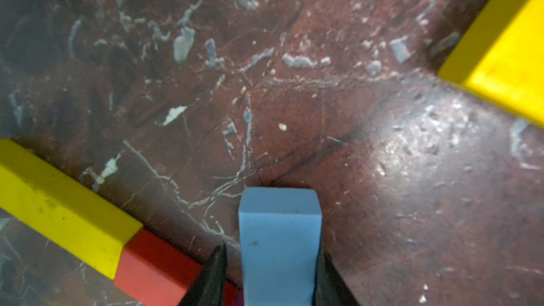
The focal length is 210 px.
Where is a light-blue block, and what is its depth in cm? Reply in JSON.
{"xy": [278, 213], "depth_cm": 7.2}
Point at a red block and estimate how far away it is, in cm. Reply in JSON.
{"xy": [157, 273], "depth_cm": 10.2}
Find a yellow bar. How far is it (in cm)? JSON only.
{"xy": [41, 196], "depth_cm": 10.4}
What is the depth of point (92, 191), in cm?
11.6
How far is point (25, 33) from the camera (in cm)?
9.4
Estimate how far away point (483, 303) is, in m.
0.086
